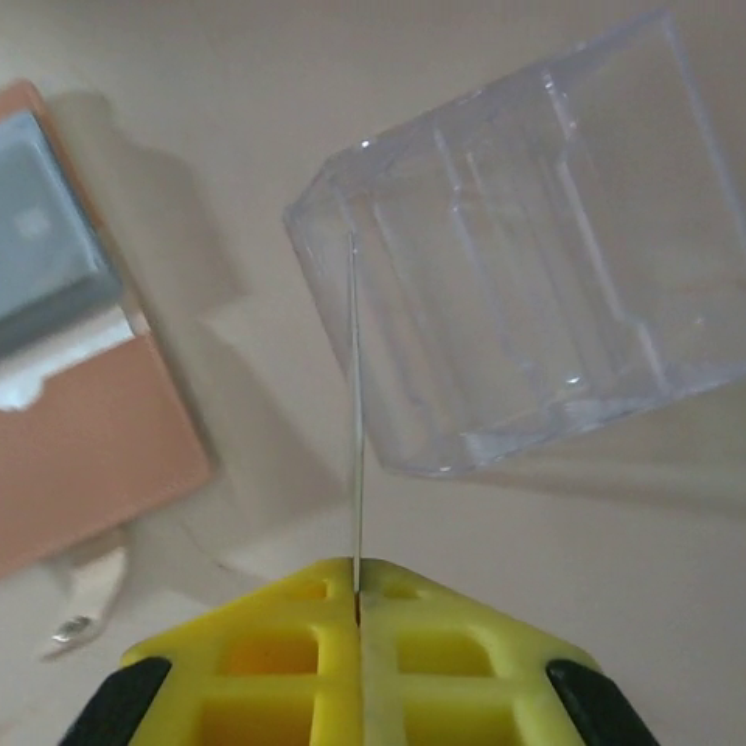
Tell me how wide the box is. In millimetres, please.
162
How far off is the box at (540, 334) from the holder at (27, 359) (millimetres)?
187
